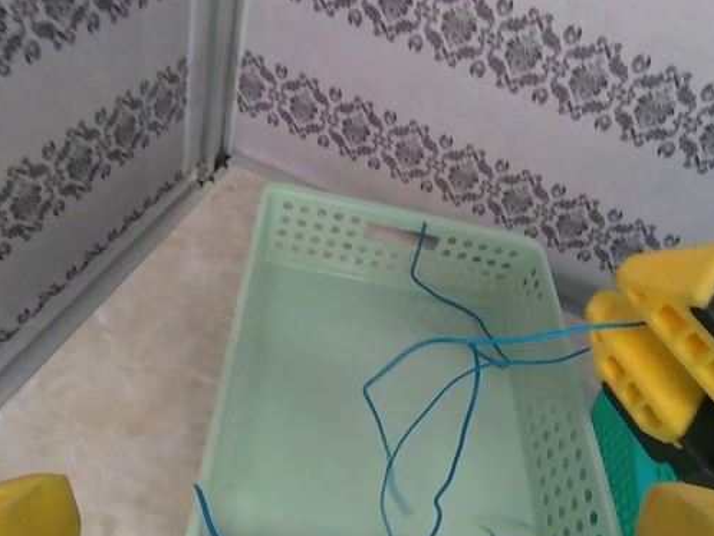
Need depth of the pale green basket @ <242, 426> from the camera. about 40.6 cm
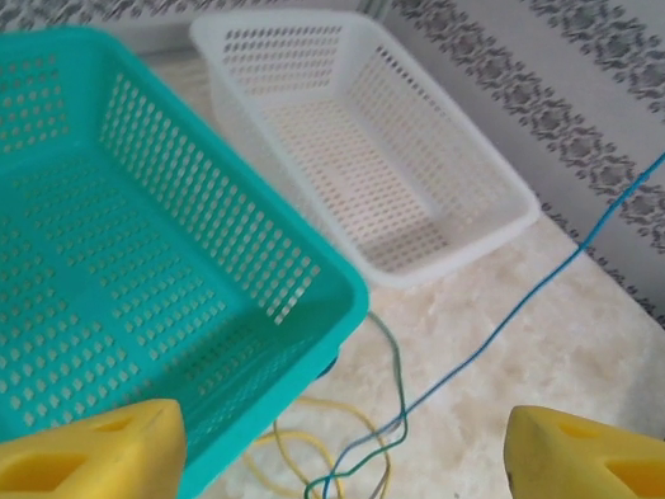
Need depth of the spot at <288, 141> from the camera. about 59.3 cm
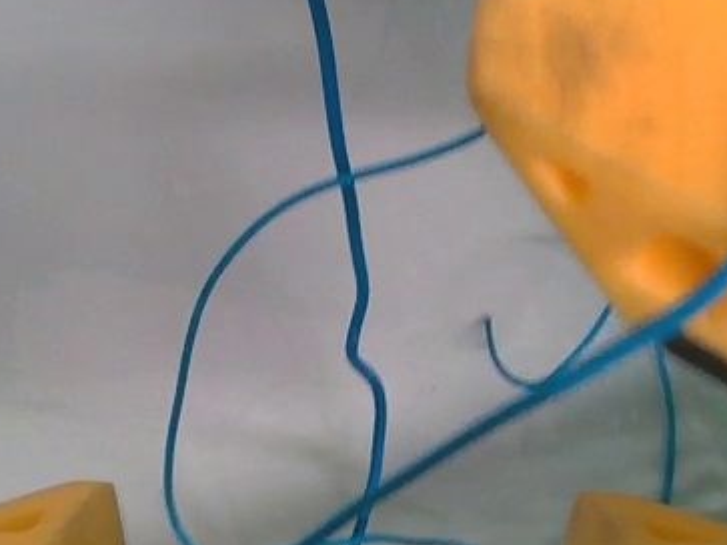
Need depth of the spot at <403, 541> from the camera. about 21.3 cm
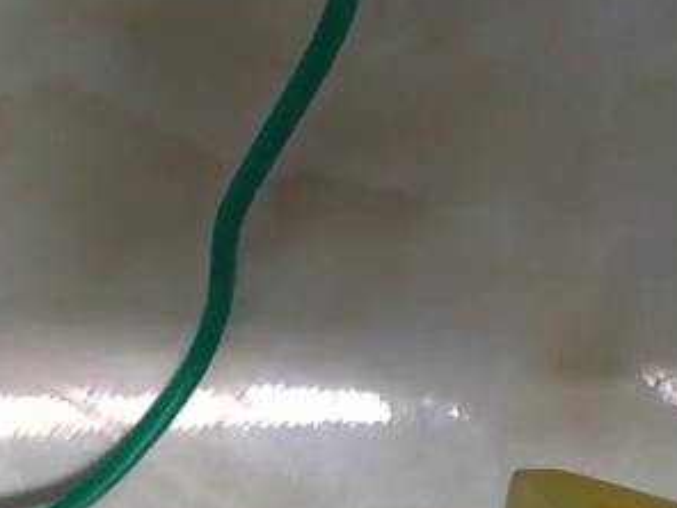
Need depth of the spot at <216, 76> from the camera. about 10.4 cm
